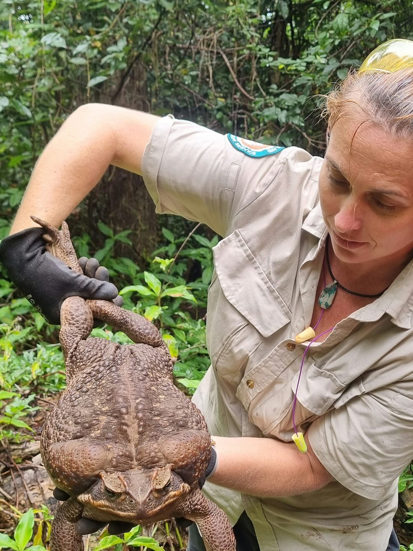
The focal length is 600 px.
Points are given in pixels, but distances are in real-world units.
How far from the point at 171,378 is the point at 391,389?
2.37ft

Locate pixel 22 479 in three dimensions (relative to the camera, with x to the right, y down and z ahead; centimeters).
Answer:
(-103, 115, 344)

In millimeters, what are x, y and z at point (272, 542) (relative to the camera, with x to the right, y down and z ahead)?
(240, 957, 2135)

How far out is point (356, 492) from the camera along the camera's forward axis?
6.39 feet

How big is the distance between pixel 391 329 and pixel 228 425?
0.77m

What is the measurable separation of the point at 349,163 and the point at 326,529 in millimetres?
1276

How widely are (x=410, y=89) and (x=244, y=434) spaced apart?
134 centimetres

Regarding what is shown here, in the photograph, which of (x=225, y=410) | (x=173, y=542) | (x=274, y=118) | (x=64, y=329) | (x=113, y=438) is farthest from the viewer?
(x=274, y=118)

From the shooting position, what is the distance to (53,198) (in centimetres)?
204

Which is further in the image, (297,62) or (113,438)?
(297,62)

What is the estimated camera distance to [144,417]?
157cm

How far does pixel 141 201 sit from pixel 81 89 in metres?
1.13

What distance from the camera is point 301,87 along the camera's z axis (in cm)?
545

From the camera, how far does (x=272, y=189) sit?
209cm

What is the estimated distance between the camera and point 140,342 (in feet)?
6.52

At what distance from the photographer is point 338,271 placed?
211cm

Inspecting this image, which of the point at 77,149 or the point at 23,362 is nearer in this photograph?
the point at 77,149

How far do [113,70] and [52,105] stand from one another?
81 centimetres

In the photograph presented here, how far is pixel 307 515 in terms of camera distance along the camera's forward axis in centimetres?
211

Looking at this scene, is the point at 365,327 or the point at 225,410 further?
the point at 225,410

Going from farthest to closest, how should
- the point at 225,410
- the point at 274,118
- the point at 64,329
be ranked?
the point at 274,118, the point at 225,410, the point at 64,329

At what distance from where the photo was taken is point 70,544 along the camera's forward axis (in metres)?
1.71

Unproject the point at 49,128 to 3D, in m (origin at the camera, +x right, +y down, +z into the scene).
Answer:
(-1.43, -1.35, 5.62)
